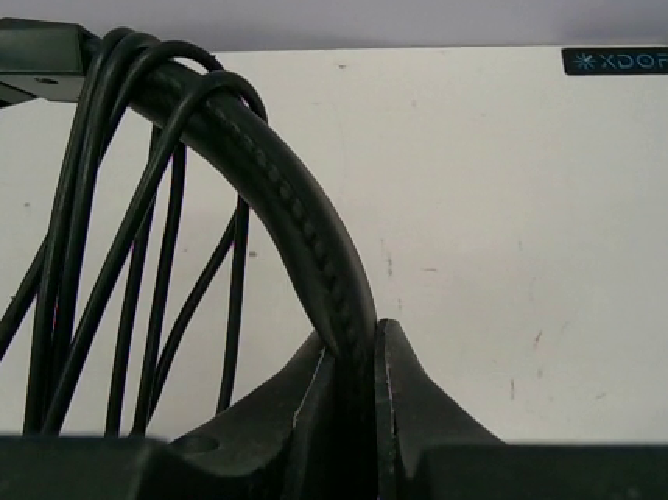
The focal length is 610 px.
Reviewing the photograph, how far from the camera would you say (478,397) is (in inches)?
16.99

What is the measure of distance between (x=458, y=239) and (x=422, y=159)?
82 mm

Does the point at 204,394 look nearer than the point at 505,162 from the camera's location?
Yes

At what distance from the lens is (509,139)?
0.528 m

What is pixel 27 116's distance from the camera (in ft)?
1.956

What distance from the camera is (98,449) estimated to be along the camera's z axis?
0.113ft

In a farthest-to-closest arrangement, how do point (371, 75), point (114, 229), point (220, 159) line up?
1. point (371, 75)
2. point (114, 229)
3. point (220, 159)

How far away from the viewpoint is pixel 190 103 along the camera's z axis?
4.80 inches

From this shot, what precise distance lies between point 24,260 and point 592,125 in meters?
0.500

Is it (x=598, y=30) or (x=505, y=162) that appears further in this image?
(x=598, y=30)

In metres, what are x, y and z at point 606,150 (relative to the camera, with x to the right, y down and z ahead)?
(0.237, -0.087, 0.513)

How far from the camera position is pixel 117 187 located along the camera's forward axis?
1.797ft

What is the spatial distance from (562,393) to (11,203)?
1.590 ft

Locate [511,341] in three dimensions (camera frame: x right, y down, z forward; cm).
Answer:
(13.4, 6.9, 44.7)

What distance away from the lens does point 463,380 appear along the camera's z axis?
0.439 metres

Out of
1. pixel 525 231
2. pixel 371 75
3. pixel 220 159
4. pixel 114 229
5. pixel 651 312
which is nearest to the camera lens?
pixel 220 159

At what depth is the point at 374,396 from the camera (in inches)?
4.49

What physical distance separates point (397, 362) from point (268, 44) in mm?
541

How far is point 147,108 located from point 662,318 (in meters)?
0.434

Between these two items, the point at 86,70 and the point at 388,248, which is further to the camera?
the point at 388,248

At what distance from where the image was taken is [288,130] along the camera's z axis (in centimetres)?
55.7

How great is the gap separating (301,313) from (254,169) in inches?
14.25

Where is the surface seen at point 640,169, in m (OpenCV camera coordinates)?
(0.262, -0.070, 0.501)
